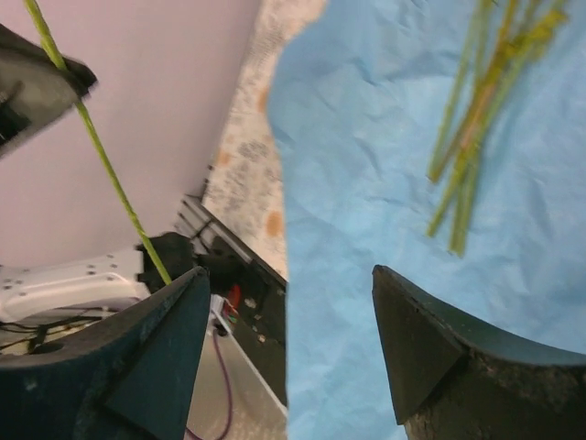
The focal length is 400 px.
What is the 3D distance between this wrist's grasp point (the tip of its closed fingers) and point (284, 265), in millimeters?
394

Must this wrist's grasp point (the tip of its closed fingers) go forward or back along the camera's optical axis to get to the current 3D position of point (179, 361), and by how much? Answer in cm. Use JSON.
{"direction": "back", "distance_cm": 4.1}

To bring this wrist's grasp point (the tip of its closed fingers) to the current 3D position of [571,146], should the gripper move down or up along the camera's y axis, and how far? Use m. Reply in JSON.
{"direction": "up", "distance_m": 0.072}

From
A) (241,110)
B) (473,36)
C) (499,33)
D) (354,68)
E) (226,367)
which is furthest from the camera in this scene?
(241,110)

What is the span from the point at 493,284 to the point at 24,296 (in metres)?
0.537

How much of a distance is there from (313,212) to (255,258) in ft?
0.499

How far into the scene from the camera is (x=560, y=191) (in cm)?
27.9

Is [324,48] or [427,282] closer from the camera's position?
[427,282]

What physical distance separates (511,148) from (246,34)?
2.143ft

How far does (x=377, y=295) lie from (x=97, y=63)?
2.439 ft

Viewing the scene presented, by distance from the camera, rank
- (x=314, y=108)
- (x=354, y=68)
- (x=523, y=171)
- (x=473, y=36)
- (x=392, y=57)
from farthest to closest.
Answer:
1. (x=314, y=108)
2. (x=354, y=68)
3. (x=392, y=57)
4. (x=473, y=36)
5. (x=523, y=171)

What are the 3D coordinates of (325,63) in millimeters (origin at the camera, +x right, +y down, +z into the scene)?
(41, -198, 504)

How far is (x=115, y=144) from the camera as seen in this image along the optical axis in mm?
766

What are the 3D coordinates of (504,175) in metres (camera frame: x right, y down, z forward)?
(0.167, -0.035, 0.311)

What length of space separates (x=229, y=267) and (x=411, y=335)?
0.529m

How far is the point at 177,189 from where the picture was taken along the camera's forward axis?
865 millimetres

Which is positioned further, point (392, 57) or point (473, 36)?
point (392, 57)

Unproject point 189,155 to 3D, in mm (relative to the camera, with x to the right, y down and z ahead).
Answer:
(-224, -139, 853)

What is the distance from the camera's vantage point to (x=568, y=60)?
28.2 cm

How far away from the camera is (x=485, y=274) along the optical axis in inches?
12.36

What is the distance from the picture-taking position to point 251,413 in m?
0.538

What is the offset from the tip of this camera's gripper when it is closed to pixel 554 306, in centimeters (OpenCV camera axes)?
(17.9, 3.9, 11.8)

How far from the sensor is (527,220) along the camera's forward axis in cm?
29.4

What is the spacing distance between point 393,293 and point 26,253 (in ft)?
2.719

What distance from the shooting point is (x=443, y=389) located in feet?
0.258

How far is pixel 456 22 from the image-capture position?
0.377 meters

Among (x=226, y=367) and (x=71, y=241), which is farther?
(x=71, y=241)
